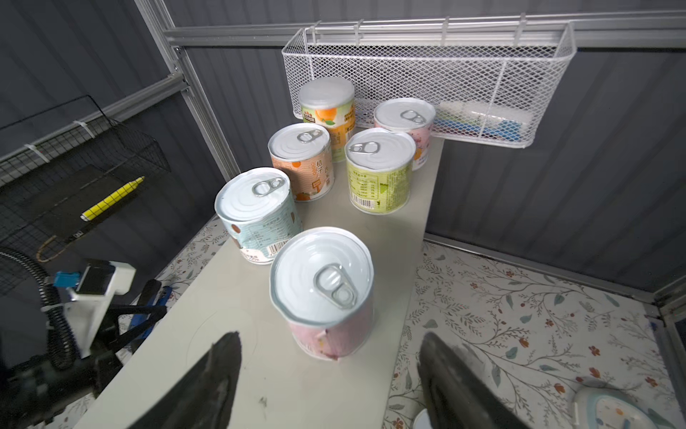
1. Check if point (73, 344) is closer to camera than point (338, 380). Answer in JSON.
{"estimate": false}
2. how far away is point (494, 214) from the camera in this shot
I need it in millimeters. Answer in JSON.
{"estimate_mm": 570}
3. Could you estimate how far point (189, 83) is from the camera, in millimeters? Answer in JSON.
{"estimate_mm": 696}
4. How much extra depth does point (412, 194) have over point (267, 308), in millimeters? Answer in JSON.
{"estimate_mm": 72}
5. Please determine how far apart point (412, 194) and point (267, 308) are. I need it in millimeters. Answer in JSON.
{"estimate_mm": 202}
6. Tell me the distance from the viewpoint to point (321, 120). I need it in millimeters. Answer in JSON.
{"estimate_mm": 311}
